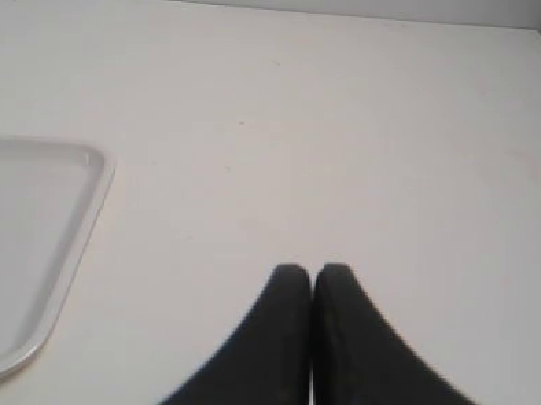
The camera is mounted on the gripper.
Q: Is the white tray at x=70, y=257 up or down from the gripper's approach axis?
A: Down.
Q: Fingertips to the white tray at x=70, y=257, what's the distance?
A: 289 millimeters.
